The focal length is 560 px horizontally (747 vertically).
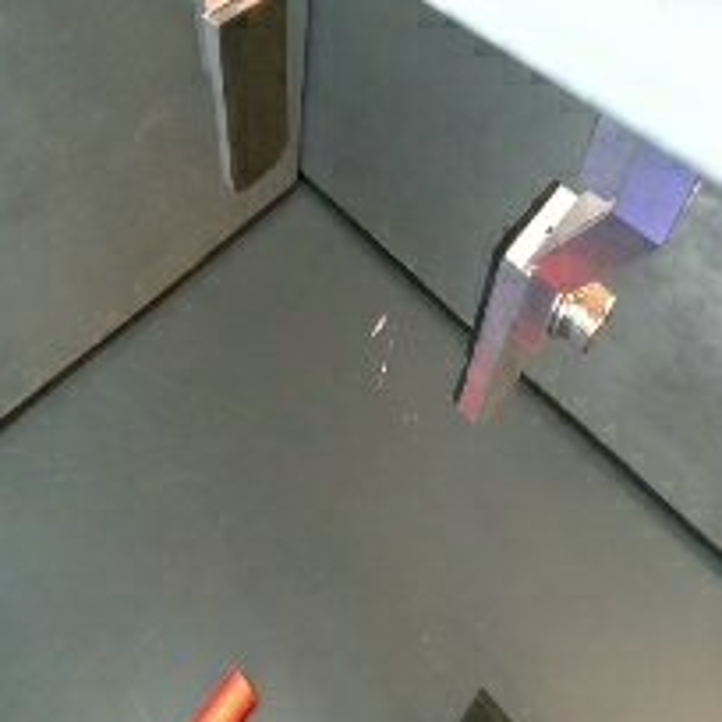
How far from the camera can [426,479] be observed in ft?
1.072

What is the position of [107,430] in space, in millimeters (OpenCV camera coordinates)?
(-154, 32, 327)

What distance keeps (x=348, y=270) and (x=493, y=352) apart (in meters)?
0.284

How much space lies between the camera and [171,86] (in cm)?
37.0

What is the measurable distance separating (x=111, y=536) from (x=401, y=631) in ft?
0.532

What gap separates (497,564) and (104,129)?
1.019 feet

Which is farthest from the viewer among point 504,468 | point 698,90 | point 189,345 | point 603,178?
point 189,345

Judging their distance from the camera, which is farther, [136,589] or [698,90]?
[136,589]

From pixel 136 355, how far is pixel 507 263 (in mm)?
300

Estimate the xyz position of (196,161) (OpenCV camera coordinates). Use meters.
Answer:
(-0.116, -0.106, 0.384)

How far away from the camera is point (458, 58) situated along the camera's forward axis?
38.3 cm

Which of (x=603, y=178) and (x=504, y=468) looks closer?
(x=603, y=178)

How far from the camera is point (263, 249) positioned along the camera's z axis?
407 millimetres

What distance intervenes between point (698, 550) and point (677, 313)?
100 mm

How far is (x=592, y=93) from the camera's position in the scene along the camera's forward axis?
70 millimetres

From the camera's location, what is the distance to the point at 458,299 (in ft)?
1.255

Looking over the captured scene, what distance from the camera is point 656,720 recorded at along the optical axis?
27.4 cm

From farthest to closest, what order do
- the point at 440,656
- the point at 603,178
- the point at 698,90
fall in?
the point at 440,656 → the point at 603,178 → the point at 698,90

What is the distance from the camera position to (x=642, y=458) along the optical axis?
33.1cm

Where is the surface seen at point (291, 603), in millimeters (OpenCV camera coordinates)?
(-36, 95, 287)

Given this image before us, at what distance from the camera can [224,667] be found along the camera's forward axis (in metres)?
0.269

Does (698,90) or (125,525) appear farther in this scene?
(125,525)

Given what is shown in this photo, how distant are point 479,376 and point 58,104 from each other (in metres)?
0.315
